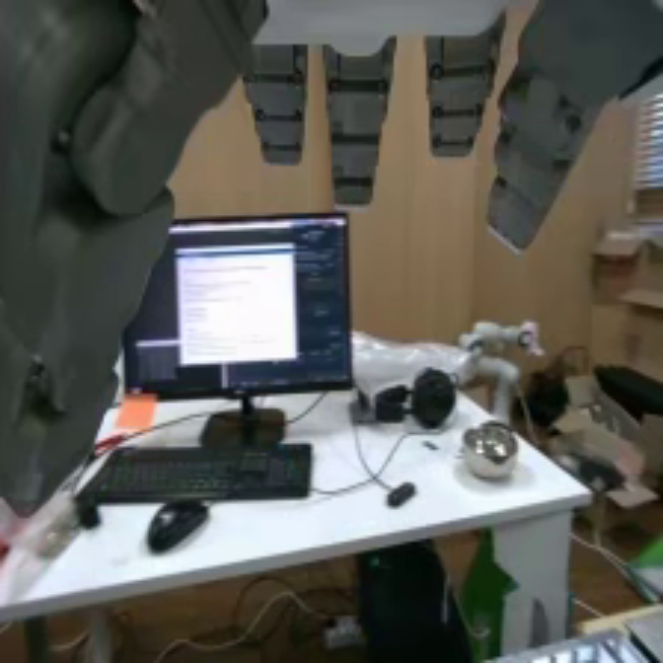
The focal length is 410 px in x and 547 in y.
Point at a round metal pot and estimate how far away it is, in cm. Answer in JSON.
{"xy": [489, 451], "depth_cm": 80.8}
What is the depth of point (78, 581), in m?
0.598
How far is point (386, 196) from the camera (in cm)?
258.9
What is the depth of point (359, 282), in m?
2.627
